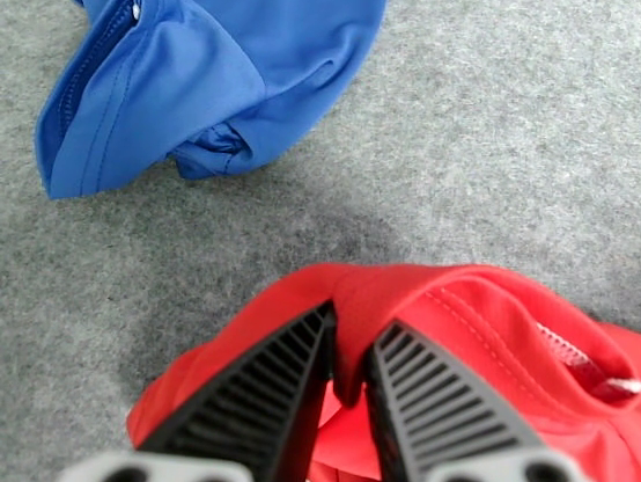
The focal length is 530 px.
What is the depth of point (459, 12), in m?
0.289
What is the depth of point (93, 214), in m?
0.233
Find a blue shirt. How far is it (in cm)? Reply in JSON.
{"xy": [212, 59], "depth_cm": 24.1}
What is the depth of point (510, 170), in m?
0.266
